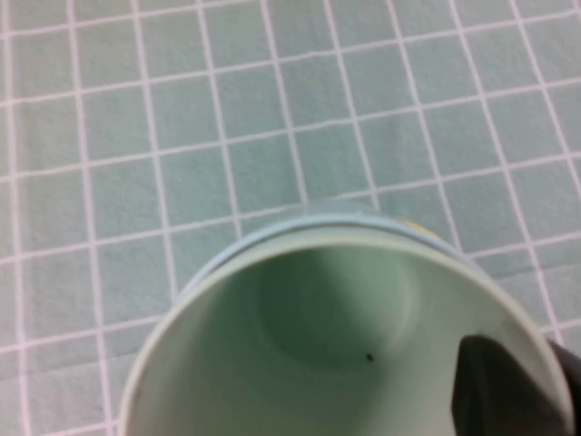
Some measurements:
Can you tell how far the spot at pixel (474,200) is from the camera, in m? Estimated at 0.324 m.
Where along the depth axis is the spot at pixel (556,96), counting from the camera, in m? I'd estimate 0.349 m.
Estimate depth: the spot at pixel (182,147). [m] About 0.330 m.
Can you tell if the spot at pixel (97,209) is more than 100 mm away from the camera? Yes.
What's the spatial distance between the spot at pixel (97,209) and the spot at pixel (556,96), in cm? roughly 29.0 cm
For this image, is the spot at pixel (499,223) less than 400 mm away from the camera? Yes.
